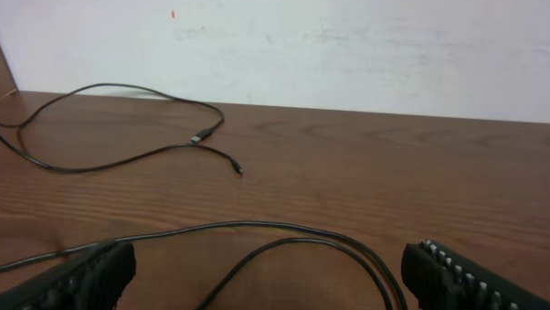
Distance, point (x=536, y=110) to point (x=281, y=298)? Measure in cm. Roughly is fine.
66 cm
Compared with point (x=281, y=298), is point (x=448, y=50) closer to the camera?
no
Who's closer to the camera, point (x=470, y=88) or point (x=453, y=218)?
point (x=453, y=218)
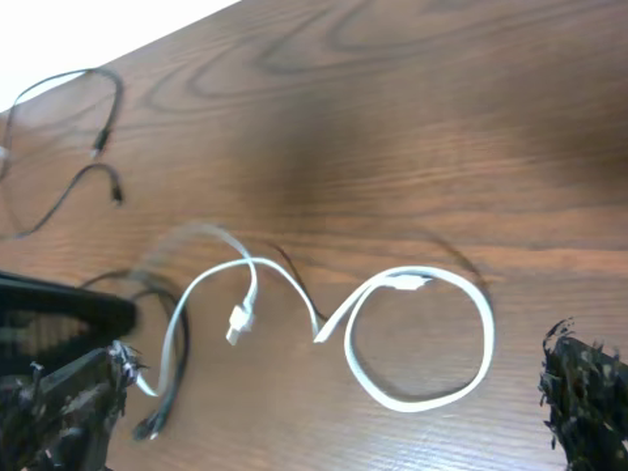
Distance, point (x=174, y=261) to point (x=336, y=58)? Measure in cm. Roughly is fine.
27 cm
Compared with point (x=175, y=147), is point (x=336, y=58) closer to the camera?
yes
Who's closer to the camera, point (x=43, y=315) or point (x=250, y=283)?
point (x=43, y=315)
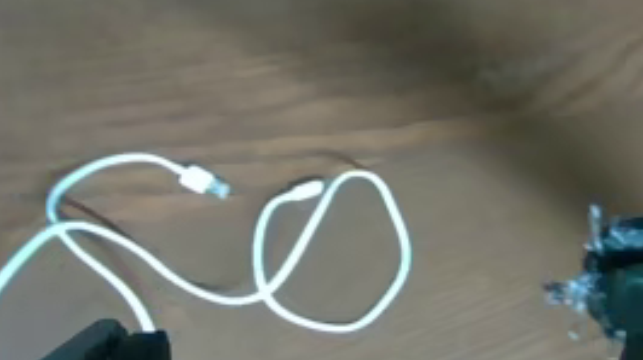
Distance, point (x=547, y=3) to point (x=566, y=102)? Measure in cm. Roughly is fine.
9 cm
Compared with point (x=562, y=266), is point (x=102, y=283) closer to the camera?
yes
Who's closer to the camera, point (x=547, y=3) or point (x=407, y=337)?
point (x=407, y=337)
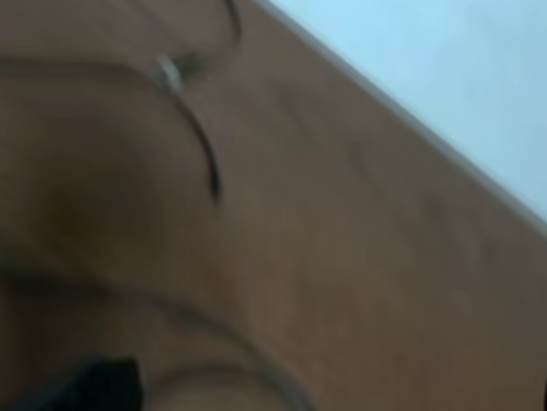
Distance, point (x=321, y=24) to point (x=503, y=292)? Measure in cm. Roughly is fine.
36 cm
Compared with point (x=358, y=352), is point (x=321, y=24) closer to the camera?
no
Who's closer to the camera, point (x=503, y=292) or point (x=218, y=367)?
point (x=218, y=367)
